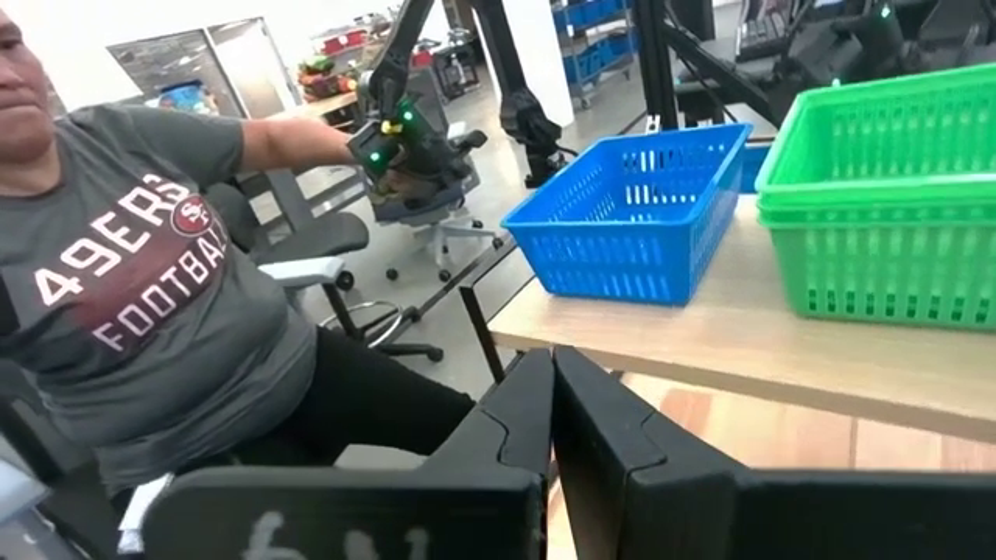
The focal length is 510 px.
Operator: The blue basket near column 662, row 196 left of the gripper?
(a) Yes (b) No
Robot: b
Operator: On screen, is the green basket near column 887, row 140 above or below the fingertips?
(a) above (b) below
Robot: a
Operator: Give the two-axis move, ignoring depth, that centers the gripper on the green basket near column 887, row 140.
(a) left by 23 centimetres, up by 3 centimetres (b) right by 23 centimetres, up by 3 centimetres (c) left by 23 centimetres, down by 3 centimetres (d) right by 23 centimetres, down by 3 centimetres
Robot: b
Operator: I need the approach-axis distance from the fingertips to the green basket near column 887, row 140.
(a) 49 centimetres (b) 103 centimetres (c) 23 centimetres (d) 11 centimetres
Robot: c
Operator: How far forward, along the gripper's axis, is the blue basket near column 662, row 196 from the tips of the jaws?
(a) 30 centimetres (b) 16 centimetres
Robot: a
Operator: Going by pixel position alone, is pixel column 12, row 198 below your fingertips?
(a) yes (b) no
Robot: b
